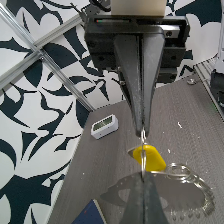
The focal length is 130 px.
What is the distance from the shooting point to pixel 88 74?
839 millimetres

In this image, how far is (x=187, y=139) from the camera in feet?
1.428

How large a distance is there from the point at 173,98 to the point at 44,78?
26.95 inches

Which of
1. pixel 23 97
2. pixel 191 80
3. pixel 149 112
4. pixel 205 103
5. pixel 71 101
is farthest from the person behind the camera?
pixel 71 101

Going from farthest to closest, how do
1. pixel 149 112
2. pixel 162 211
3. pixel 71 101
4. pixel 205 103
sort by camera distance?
pixel 71 101
pixel 205 103
pixel 149 112
pixel 162 211

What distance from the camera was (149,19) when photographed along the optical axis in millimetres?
121

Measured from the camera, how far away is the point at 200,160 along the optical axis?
1.212 feet

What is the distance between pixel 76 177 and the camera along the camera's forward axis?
646mm

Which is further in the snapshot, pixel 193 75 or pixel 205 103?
pixel 193 75

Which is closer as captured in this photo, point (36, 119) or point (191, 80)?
point (191, 80)

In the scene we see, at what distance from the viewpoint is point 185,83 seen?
60.9cm

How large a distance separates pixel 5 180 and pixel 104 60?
1.977ft

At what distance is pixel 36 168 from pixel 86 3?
0.690m

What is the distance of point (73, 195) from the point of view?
59.5 centimetres

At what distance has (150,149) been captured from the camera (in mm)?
104

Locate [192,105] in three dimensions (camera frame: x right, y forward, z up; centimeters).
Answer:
(34.9, 50.8, 2.7)

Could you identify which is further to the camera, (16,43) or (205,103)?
(16,43)

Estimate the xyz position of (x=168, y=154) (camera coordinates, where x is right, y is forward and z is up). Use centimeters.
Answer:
(20.3, 44.8, -14.2)

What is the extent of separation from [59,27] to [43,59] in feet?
0.654

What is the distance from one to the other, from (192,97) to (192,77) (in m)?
0.136

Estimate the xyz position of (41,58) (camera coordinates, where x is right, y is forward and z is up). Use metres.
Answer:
(-0.355, 0.778, 0.264)

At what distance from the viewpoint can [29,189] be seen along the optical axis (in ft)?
1.999

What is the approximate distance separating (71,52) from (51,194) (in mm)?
642
